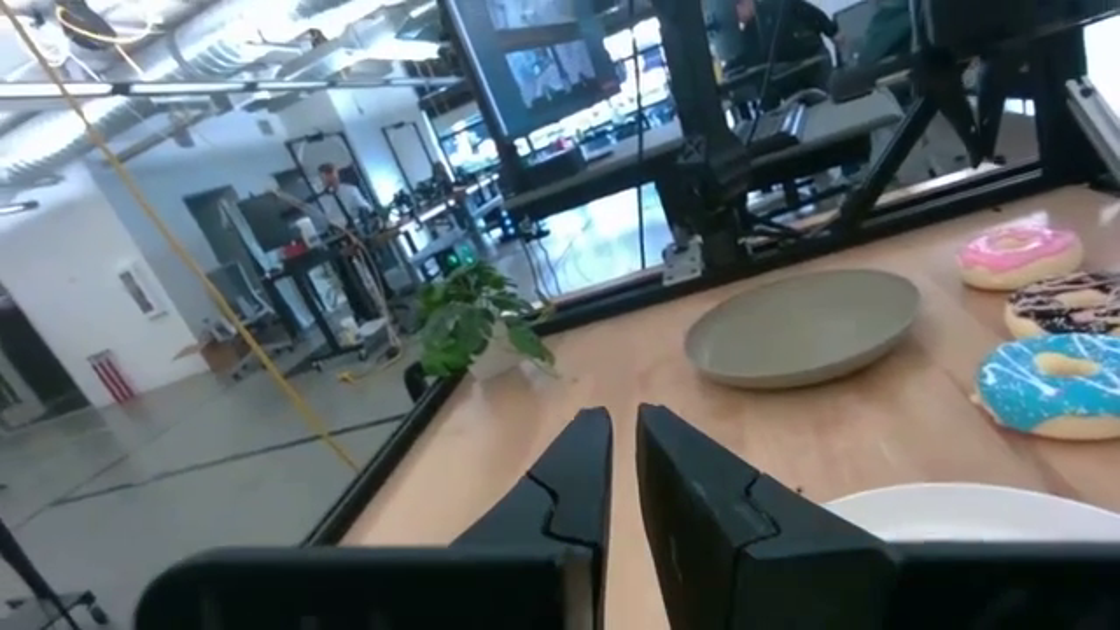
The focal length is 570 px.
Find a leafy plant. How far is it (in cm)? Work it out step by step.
Pixel: (473, 300)
Opposite edges: (423, 322), (536, 310)
Span in pixels = √((536 − 423)² + (322 − 310)²) = 114 px
True span ≈ 13.4 cm
Distance = focal length × true span / span in pixels = 570 × 13.4 / 114 = 67.0 cm
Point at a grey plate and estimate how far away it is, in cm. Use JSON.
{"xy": [798, 331], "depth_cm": 51.2}
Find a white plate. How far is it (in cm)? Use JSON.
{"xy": [919, 510], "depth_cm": 27.9}
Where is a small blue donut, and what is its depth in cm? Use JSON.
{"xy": [1056, 405], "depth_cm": 29.5}
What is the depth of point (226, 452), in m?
3.248
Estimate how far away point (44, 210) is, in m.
4.338
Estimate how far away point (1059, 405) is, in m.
0.294
